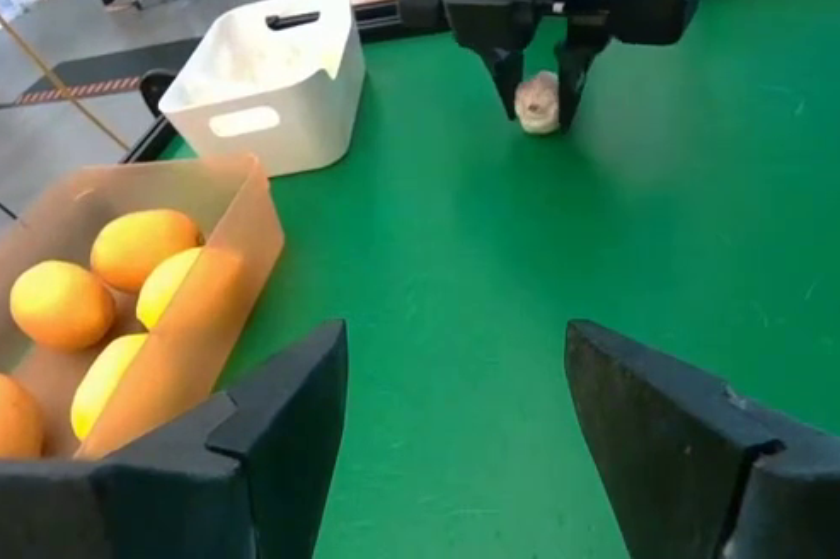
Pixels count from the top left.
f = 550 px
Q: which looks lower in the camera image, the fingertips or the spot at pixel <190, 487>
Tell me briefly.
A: The spot at pixel <190, 487> is lower in the camera image.
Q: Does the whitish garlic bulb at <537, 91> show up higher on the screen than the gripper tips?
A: Yes.
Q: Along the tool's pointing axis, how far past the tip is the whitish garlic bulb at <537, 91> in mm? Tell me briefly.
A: 316 millimeters ahead.
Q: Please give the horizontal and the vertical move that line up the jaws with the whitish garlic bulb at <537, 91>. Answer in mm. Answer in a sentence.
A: I'd say 81 millimeters right and 33 millimeters up.
